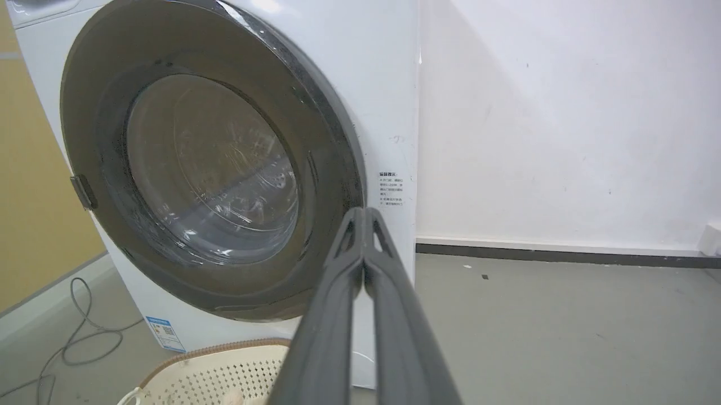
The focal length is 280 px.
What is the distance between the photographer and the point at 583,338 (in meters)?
0.66

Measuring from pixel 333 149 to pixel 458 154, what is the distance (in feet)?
2.11

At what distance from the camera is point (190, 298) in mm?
504

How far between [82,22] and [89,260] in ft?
3.27

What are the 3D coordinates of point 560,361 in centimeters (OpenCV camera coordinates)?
(46.2, 37.2, 61.7)

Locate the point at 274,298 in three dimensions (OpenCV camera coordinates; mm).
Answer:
(-141, 161, 454)

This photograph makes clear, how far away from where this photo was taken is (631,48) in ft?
2.14

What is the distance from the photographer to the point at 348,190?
335mm

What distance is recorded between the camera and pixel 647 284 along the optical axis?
2.605 ft

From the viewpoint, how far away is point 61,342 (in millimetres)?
748

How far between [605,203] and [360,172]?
2.926ft

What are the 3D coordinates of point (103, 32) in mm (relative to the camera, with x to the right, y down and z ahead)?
(-315, -207, 320)

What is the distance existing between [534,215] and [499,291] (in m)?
0.27

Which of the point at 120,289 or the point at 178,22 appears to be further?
the point at 120,289

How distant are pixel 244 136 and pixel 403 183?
25.7 cm

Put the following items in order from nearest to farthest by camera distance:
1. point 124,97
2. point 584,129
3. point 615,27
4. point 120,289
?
point 124,97
point 615,27
point 584,129
point 120,289

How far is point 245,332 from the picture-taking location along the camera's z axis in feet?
1.86

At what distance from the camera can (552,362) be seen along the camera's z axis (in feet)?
2.03

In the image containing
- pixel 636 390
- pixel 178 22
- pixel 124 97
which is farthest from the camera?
pixel 636 390

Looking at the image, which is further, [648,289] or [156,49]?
[648,289]

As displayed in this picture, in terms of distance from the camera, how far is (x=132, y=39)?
32.1 centimetres

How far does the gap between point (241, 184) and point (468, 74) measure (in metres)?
0.66

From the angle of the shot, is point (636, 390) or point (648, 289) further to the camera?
point (648, 289)
